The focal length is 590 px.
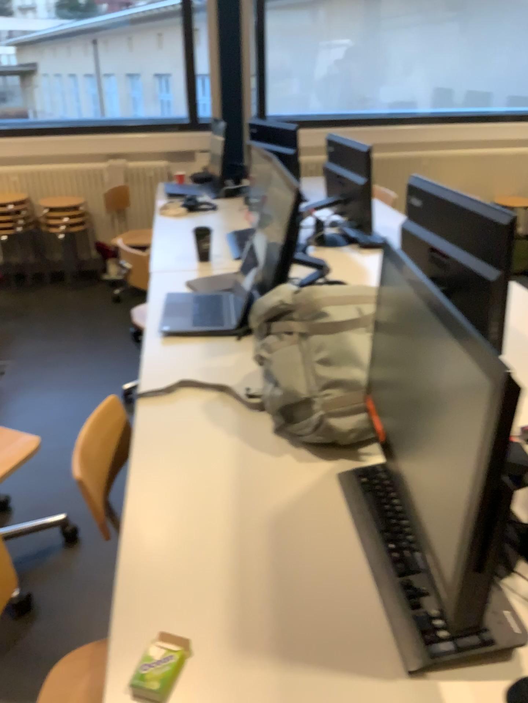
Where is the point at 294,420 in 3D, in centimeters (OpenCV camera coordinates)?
(7, 17, 133)

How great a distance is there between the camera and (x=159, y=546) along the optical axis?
3.44 ft

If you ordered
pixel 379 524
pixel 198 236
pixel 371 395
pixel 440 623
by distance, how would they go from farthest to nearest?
pixel 198 236
pixel 371 395
pixel 379 524
pixel 440 623

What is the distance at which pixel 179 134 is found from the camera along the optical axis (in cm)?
467

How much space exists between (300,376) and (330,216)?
2.08 metres

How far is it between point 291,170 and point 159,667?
3507 millimetres

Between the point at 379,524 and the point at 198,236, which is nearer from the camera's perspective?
the point at 379,524

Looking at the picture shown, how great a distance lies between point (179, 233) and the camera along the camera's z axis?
2.92 m

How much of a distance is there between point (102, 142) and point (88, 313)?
1.41 meters

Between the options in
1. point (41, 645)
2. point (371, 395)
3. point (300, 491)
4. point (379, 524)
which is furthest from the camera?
point (41, 645)

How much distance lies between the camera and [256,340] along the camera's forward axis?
144 centimetres

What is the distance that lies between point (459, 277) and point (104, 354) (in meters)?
2.39

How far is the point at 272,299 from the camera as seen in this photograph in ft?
4.67

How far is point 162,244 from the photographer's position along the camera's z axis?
2805 millimetres

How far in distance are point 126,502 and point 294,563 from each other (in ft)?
1.21

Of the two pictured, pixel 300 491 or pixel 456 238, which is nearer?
pixel 300 491

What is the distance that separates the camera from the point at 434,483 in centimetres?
80

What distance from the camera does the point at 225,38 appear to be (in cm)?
430

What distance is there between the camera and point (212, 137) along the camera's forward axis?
464cm

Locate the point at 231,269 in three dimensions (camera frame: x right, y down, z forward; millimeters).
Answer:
(-138, -325, 2572)

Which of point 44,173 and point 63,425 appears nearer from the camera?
point 63,425

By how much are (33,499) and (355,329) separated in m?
1.59

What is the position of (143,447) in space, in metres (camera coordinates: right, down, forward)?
(-0.27, 0.23, 1.33)
